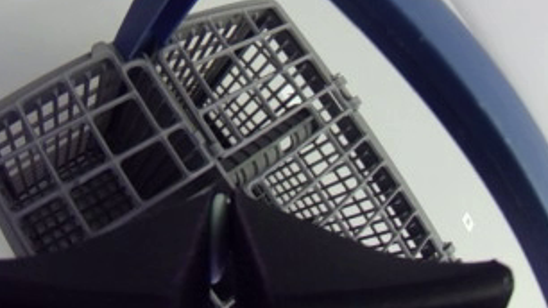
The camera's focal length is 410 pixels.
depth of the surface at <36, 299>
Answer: 1.5 inches.
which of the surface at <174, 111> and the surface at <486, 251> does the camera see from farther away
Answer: The surface at <486, 251>.
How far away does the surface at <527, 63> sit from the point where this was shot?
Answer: 20.0 inches.
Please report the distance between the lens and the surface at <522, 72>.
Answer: 20.6 inches.
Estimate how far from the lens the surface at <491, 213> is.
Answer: 16.4 inches.
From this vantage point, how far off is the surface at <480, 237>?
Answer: 15.5 inches.
